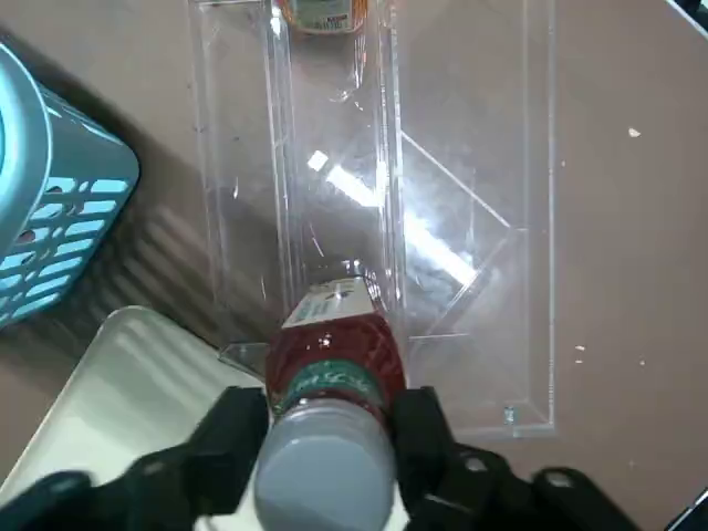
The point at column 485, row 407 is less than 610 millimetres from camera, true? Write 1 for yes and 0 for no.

1

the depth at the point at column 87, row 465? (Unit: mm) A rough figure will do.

About 408 millimetres.

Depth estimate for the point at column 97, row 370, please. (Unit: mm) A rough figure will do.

About 397 millimetres.

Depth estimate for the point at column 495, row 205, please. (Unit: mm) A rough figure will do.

About 382 millimetres.

